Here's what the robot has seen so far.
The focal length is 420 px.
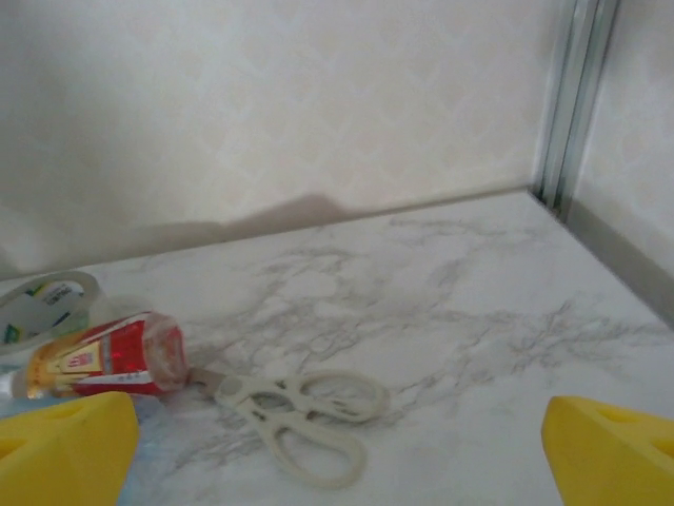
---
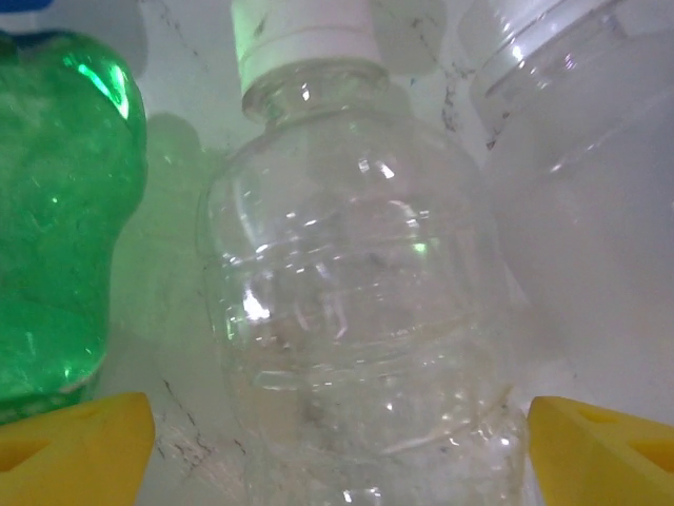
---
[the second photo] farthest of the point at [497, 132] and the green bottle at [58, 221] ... point at [497, 132]
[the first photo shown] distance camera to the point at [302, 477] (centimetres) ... 25.7
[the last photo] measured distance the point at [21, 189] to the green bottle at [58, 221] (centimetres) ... 0.9
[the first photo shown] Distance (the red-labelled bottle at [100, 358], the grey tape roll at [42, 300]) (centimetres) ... 15.8
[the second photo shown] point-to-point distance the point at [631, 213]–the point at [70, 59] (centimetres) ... 15.6
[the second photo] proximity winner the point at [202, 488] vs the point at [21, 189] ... point at [21, 189]
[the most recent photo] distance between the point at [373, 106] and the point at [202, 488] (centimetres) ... 12.5
